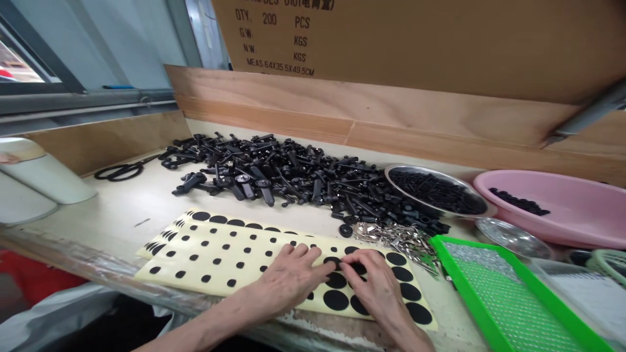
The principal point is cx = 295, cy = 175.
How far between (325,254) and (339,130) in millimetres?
493

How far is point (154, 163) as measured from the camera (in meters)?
0.521

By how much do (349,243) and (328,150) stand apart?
42.4 cm

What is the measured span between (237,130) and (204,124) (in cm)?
16.1

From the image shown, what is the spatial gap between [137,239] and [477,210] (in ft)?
2.656

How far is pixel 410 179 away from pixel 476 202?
177 mm

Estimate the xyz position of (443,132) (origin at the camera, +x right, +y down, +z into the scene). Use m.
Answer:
(0.435, -0.170, 0.450)

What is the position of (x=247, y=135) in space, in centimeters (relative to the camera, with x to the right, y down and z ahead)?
(-20.6, -22.5, 64.7)

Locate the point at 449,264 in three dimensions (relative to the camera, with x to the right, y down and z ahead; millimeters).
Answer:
(302, 233, 301)

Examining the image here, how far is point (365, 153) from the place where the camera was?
1.880 ft

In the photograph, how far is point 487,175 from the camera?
502mm

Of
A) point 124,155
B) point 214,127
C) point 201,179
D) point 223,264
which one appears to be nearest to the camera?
point 223,264

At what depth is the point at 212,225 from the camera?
33.4 centimetres

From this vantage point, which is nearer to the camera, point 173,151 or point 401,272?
point 401,272

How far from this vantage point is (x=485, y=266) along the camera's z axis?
0.318m

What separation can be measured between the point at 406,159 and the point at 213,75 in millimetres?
761

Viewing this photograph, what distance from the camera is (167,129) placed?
0.609 meters

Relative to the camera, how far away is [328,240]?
337 millimetres

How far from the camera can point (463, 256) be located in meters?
0.329

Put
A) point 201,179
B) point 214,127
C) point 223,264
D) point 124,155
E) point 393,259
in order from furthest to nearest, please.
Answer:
point 214,127, point 124,155, point 201,179, point 393,259, point 223,264

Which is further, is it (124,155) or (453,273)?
(124,155)

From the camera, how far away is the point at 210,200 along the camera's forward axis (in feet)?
1.353

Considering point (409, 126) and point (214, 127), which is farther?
point (214, 127)
